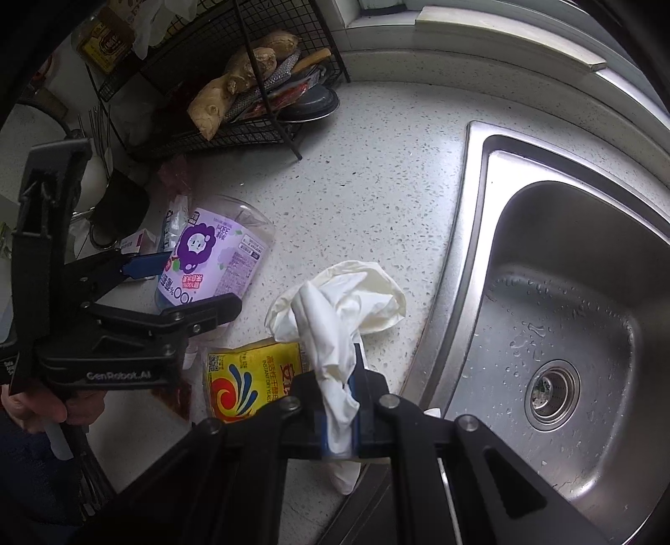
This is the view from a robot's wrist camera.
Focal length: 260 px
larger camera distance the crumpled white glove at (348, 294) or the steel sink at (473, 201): steel sink
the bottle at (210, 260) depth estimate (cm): 15.3
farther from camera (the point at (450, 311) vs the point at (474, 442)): point at (450, 311)
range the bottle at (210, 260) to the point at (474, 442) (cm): 16.8
